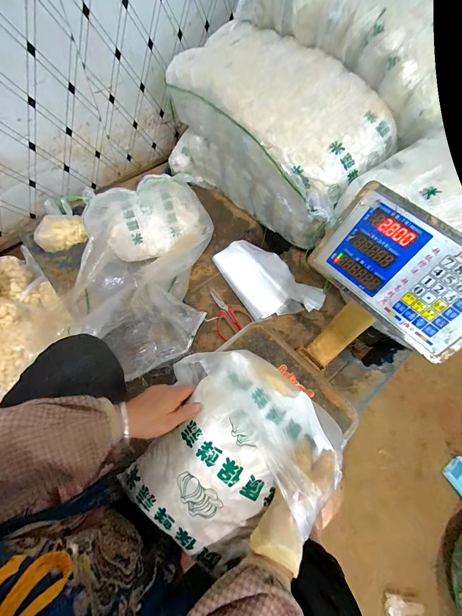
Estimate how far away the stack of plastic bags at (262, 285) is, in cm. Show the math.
Endpoints: (231, 242), (319, 310)
Physical size ≈ 31.1 cm
Size in the image = √((319 − 231)² + (310 − 242)²) = 111 px
Focal length ≈ 270 px
Distance from the camera = focal length × physical size / size in the image = 270 × 31.1 / 111 = 75.6 cm
